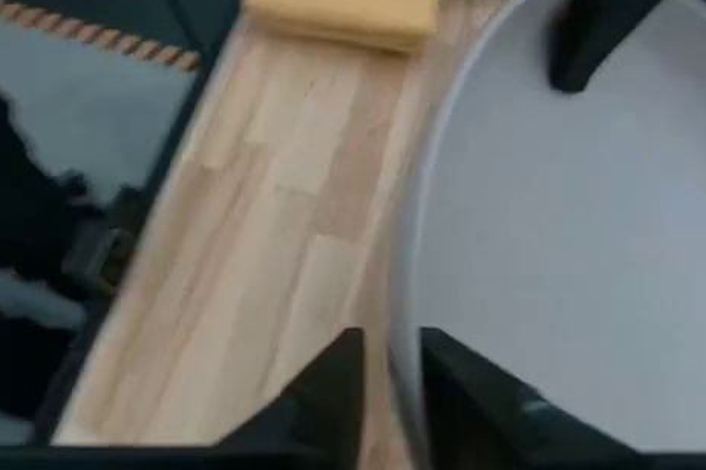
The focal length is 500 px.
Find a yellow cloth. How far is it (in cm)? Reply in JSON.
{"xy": [377, 13], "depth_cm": 47.9}
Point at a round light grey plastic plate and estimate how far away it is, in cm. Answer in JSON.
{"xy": [614, 248], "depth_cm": 15.7}
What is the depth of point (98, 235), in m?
0.377
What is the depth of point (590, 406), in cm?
14.3
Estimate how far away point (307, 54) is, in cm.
50.3
